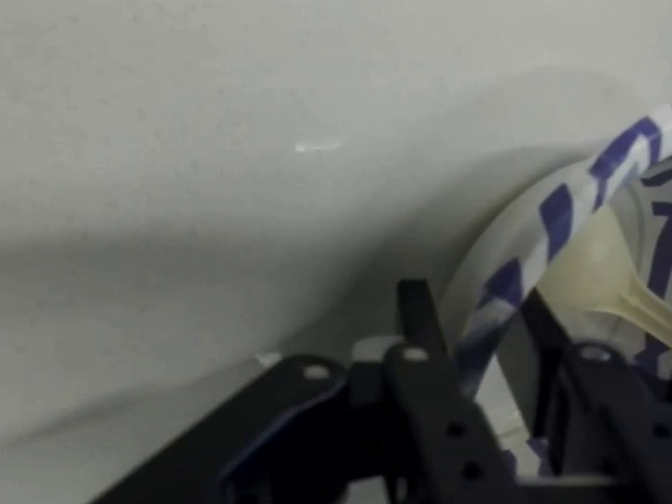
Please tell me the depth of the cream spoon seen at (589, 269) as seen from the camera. 19.6 centimetres
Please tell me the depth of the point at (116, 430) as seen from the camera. 14.8 centimetres
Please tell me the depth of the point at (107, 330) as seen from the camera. 13.6 centimetres
